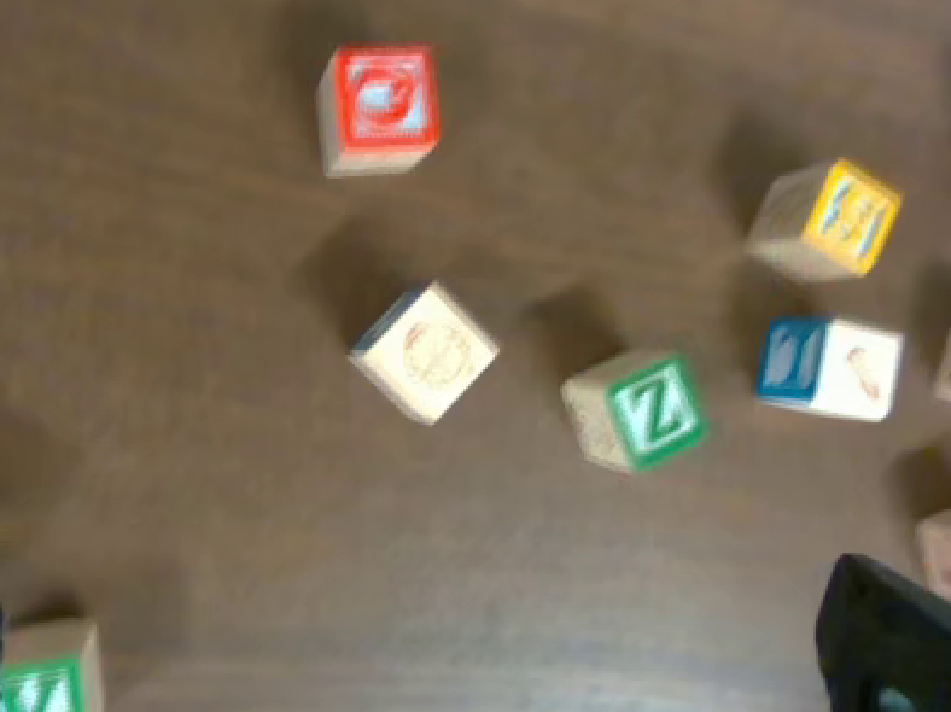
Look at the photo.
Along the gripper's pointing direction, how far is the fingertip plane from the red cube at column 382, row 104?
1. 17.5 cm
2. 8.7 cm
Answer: 1
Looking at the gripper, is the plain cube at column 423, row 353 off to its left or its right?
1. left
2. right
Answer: 2
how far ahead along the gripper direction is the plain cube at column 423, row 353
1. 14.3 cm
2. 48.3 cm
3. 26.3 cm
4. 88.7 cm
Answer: 1
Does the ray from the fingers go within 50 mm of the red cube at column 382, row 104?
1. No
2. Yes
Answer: 2
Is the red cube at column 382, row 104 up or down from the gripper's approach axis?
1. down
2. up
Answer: 2
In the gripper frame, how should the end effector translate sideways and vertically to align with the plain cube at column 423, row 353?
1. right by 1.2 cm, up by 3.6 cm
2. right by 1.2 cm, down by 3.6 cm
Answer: 2
